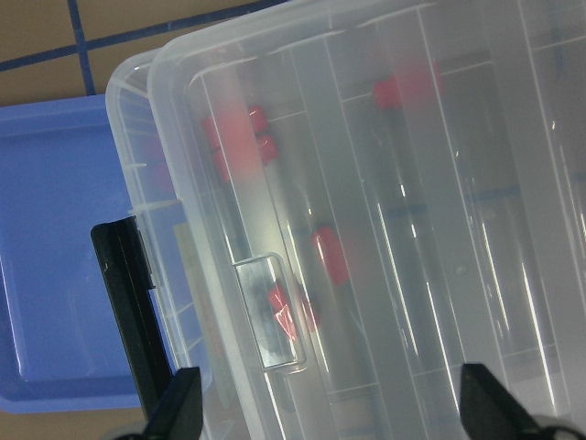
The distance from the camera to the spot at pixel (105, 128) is 456 millimeters.
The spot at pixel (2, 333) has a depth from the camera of 481 millimeters.
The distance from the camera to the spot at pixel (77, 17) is 450 millimeters.
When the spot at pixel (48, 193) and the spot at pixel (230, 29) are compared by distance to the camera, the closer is the spot at pixel (230, 29).
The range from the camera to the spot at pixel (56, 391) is 483 millimeters.
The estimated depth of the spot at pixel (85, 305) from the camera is 478 millimeters.
